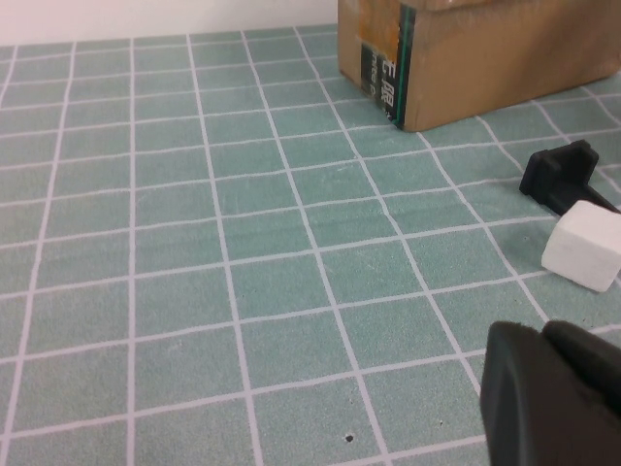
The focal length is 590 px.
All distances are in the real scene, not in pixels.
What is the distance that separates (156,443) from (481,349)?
0.147m

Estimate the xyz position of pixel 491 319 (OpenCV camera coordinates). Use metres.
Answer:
(0.088, 0.035, 0.283)

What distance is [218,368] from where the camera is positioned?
26.1 centimetres

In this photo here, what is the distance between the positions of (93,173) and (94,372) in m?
0.155

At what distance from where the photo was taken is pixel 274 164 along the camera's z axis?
1.240 feet

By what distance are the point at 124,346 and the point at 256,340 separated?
6.0cm

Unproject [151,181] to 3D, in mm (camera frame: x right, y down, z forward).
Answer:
(-96, -40, 364)

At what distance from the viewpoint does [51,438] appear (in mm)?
236

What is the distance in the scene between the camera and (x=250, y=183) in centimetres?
36.3

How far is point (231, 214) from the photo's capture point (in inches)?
13.42

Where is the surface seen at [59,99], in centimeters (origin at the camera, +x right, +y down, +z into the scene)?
(-18.3, -10.8, 43.9)

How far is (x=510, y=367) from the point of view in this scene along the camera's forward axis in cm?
9.4

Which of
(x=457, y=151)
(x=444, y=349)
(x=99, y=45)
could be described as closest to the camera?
(x=444, y=349)

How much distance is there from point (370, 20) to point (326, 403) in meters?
0.268

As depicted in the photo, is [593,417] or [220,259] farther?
[220,259]

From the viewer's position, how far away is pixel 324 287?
29.8 cm

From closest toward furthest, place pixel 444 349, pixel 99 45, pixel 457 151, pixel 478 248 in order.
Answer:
pixel 444 349 < pixel 478 248 < pixel 457 151 < pixel 99 45

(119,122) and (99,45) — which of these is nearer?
(119,122)

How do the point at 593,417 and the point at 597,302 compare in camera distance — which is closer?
the point at 593,417

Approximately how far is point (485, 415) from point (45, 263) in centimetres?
26.1

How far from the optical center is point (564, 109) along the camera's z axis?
430mm

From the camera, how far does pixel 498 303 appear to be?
291 millimetres
